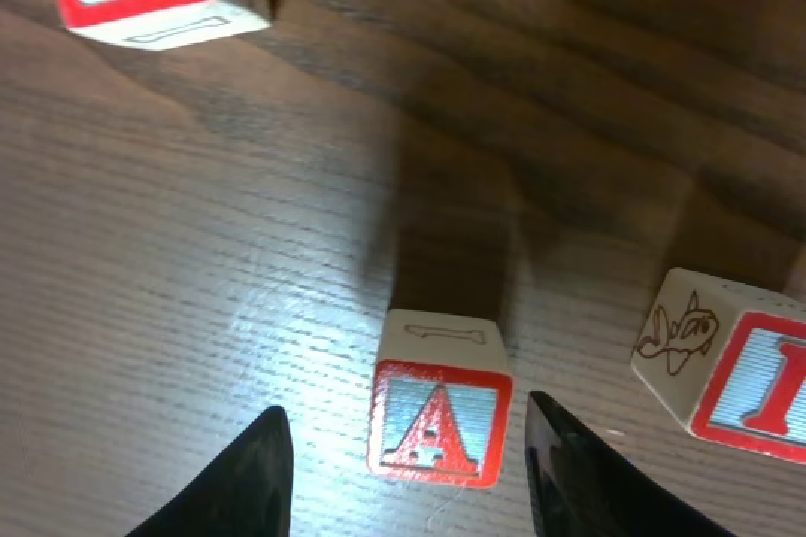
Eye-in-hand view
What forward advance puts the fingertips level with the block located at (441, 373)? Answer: 11 mm
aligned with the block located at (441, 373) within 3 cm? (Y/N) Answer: Y
